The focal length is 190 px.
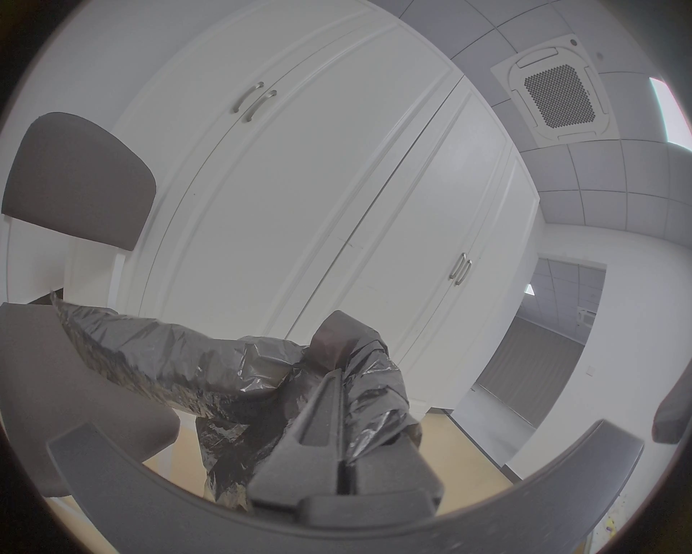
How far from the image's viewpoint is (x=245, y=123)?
330 millimetres

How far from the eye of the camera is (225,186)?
13.95 inches

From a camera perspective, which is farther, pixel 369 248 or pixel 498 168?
pixel 498 168

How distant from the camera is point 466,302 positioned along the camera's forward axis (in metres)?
0.651

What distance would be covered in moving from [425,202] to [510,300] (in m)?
2.112

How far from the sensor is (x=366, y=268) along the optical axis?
0.496 m

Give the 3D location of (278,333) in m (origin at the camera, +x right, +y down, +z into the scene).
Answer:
(-0.177, 0.145, 0.467)

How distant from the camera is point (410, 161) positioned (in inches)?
18.23

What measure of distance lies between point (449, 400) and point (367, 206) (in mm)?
2396

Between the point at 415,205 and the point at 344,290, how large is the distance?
0.317 metres

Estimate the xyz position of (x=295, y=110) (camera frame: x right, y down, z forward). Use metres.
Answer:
(-0.123, -0.410, 0.353)

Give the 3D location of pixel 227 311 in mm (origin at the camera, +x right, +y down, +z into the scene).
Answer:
(-295, 84, 418)

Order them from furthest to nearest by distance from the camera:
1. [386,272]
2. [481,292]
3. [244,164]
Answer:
1. [481,292]
2. [386,272]
3. [244,164]

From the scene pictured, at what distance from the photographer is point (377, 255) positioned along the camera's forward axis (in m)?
0.497

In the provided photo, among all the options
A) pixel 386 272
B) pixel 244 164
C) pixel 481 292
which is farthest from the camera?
pixel 481 292

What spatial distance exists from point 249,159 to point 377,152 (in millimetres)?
320

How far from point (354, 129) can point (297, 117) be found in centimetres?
14.6

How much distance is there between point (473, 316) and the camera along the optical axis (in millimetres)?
687

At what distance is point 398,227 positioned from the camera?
1.629ft

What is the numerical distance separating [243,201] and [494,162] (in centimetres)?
90.1

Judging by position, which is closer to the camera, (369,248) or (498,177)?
(369,248)

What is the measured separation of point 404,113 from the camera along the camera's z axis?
42.4 centimetres
